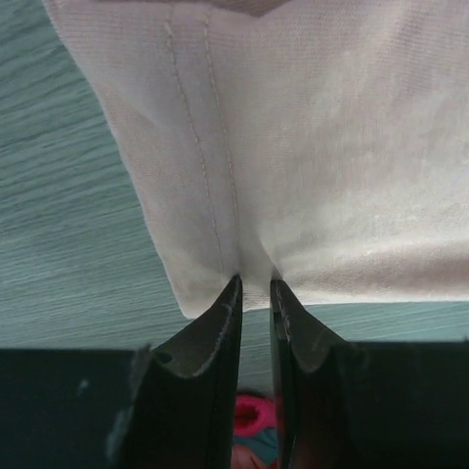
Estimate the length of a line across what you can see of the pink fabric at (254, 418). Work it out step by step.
Actual size ≈ 2.5 cm
Edges: (254, 396), (254, 436)
Size in pixels = 436 - 396 = 40 px
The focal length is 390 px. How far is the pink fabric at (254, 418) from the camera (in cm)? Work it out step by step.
Depth = focal length × actual size / size in pixels = 390 × 2.5 / 40 = 24.4 cm
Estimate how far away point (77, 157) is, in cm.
11.1
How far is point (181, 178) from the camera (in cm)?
11.7
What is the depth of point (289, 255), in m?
0.15
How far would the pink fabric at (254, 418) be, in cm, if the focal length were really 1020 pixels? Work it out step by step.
Depth = focal length × actual size / size in pixels = 1020 × 2.5 / 40 = 63.8 cm
